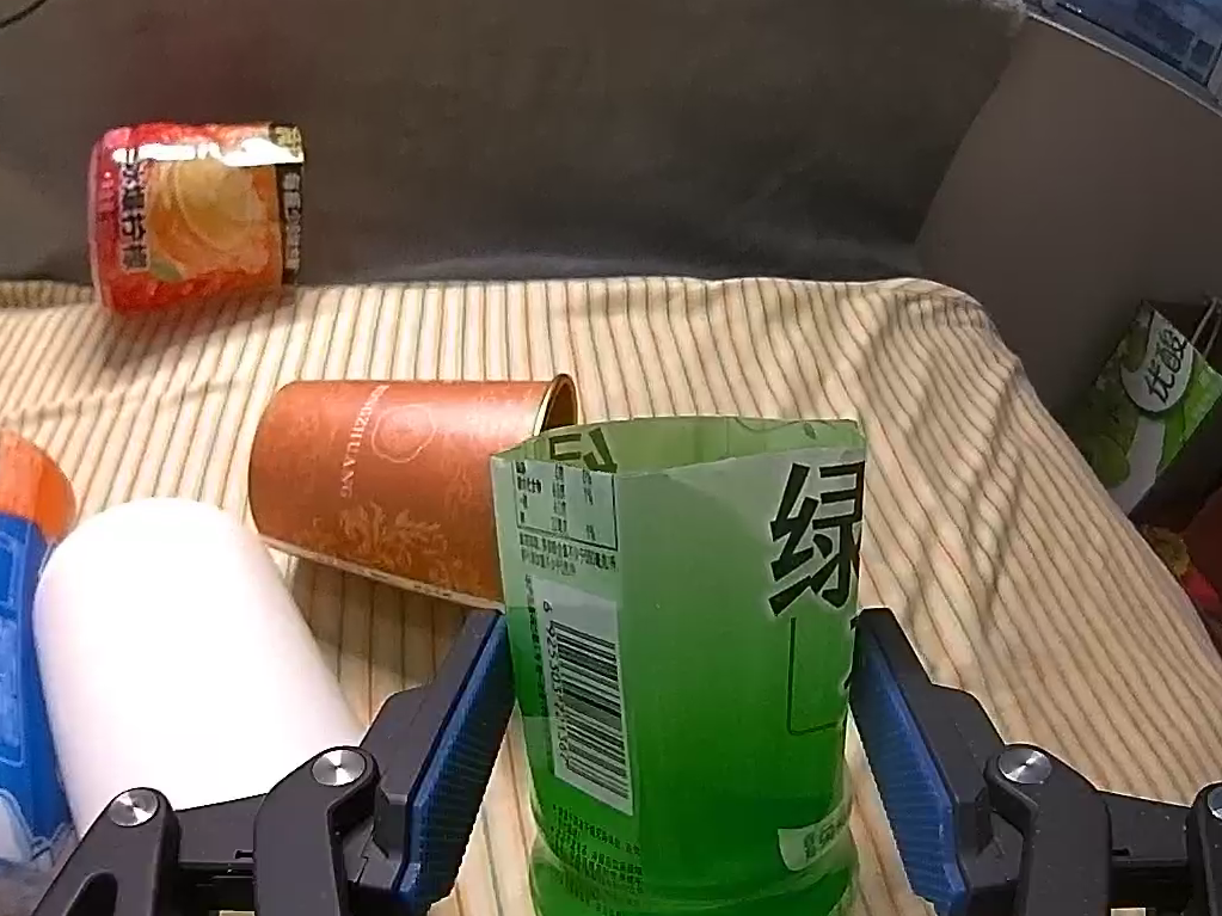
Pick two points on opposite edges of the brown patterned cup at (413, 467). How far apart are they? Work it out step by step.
Physical size ≈ 5.4 cm
Opposite edges: (411, 382), (416, 589)
Apparent size = sqrt((416 - 411)^2 + (589 - 382)^2) = 207 px
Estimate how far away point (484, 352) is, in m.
0.294
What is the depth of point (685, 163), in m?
0.379
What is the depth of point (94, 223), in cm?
21.1
